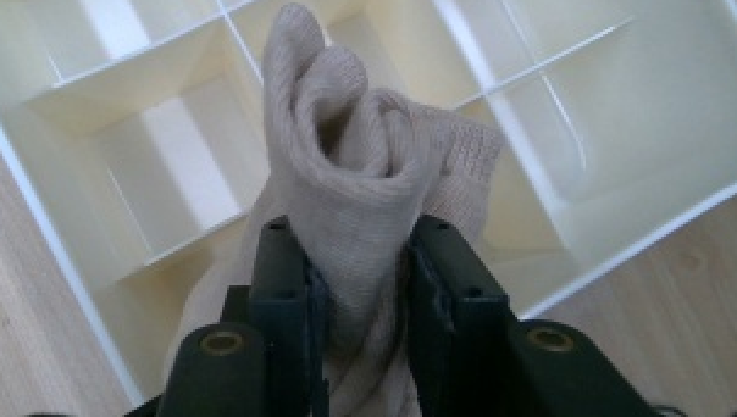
Q1. I want to know how far the divided tray at (647, 1) is from the camera. A rough figure will do.
A1. 19 cm

Q2. Find the depth of pixel (150, 81). A rough figure will do.
A2. 17 cm

Q3. What is the direct line distance between the divided tray at (647, 1) and pixel (152, 81)? A rough figure will do.
A3. 17 cm

Q4. Which of pixel (125, 291) and pixel (355, 345) is at the greater distance from the camera?
A4. pixel (125, 291)

